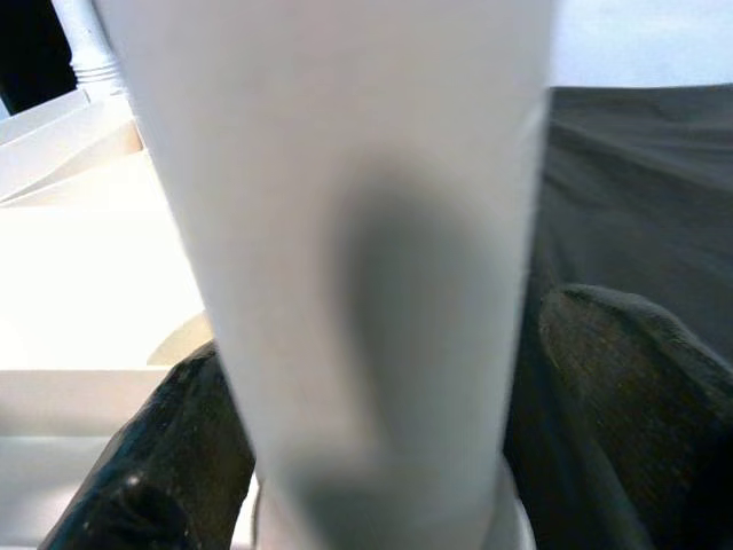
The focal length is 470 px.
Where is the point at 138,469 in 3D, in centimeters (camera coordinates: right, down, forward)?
(-2.9, 2.5, 5.8)

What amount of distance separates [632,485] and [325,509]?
4.7cm

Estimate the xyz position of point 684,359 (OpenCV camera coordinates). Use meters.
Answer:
(0.045, 0.013, 0.065)

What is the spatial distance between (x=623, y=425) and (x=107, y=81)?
0.568 metres

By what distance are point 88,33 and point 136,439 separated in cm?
55.5

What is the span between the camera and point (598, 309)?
79mm

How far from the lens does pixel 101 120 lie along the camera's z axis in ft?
1.431

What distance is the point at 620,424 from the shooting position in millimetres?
72

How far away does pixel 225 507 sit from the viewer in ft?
0.228

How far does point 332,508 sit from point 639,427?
47 mm

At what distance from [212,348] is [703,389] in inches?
2.87

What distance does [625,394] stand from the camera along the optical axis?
7.1 cm

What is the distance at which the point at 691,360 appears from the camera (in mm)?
65

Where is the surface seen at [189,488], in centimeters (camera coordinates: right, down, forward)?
(-2.4, 3.0, 6.3)

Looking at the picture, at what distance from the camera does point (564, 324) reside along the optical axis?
8.7 cm

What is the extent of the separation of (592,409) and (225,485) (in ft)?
0.204

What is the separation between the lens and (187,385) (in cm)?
7.0

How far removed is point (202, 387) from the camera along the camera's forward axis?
0.070 metres
